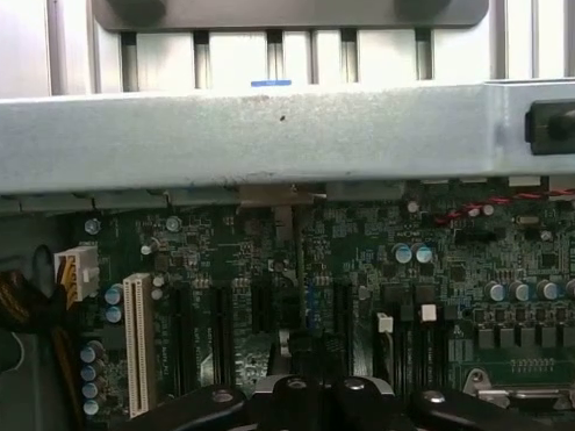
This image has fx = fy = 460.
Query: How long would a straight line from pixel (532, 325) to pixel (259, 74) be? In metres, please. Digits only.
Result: 0.190
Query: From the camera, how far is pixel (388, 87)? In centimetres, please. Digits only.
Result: 7.8
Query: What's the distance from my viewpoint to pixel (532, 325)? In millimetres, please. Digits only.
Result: 228
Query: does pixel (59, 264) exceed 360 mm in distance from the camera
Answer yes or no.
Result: no
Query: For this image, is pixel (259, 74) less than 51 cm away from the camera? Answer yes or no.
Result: yes
